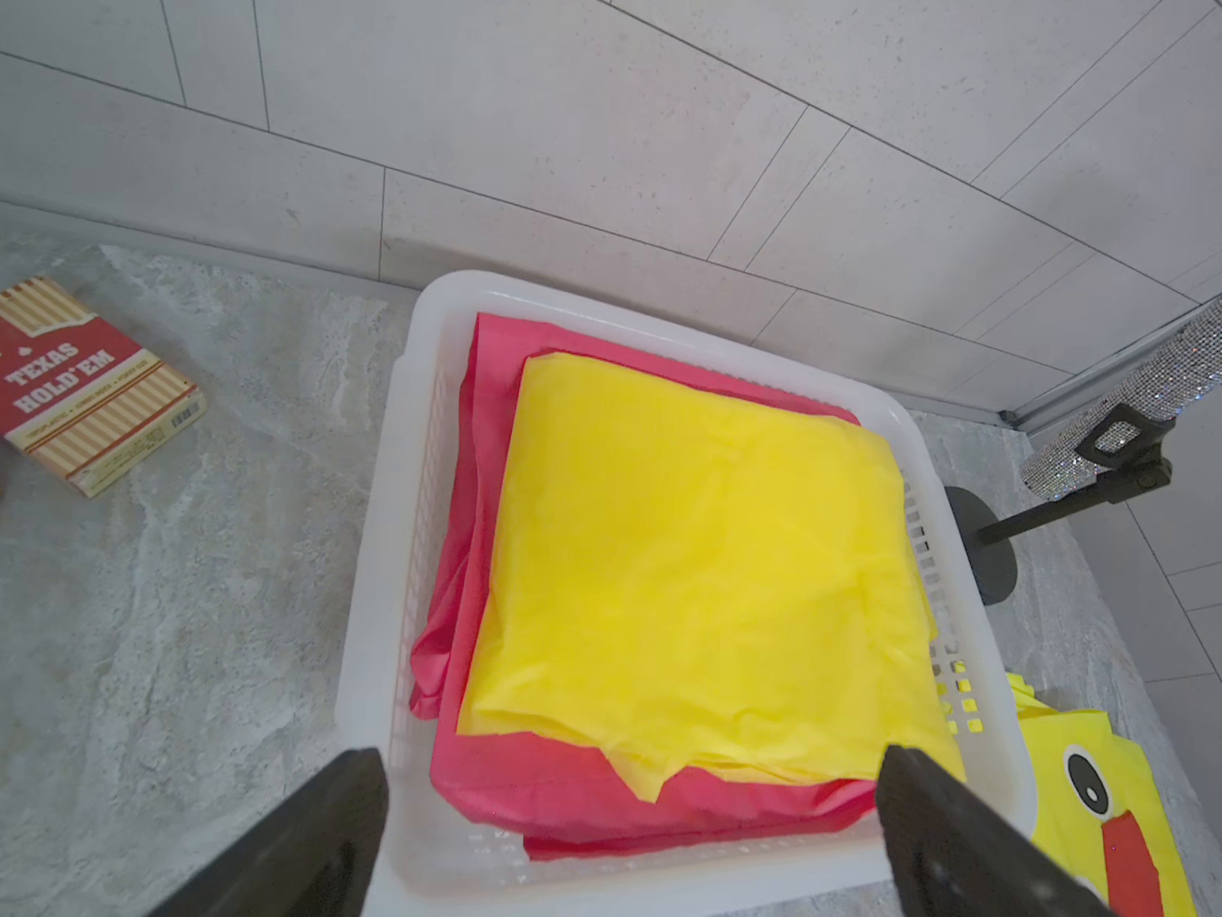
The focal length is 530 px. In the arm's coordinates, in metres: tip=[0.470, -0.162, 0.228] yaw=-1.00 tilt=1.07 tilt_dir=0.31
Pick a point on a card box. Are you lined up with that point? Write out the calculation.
Card box: at (50, 385)
Going straight down, the gripper lands at: (485, 780)
Error right in the picture ≈ -0.211 m
Error up in the picture ≈ 0.149 m
Picture right, in the arm's axes = (cos(yaw), sin(yaw)) = (cos(-1.00), sin(-1.00)) = (0.540, -0.841)
Picture up, in the arm's axes = (-sin(yaw), cos(yaw)) = (0.841, 0.540)
Move = error right · picture right + error up · picture up = -0.211 · (0.540, -0.841) + 0.149 · (0.841, 0.540) = (0.011, 0.258) m
New position = tip + move = (0.470, -0.162) + (0.011, 0.258) = (0.481, 0.096) m
Length of the move = √(0.011² + 0.258²) = 0.258 m
Lined up (within 0.02 m)? 0.258 ≥ 0.02, so no
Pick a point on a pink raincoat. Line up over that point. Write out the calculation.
Pink raincoat: at (554, 796)
Going straight down, the gripper lands at: (485, 780)
Error right in the picture ≈ 0.027 m
Error up in the picture ≈ -0.006 m
Picture right, in the arm's axes = (cos(yaw), sin(yaw)) = (cos(-1.00), sin(-1.00)) = (0.540, -0.841)
Picture up, in the arm's axes = (-sin(yaw), cos(yaw)) = (0.841, 0.540)
Move = error right · picture right + error up · picture up = 0.027 · (0.540, -0.841) + (-0.006) · (0.841, 0.540) = (0.010, -0.026) m
New position = tip + move = (0.470, -0.162) + (0.010, -0.026) = (0.480, -0.188) m
Length of the move = √(0.010² + (-0.026)²) = 0.028 m
Lined up before the move (within 0.02 m)? 0.028 ≥ 0.02, so no
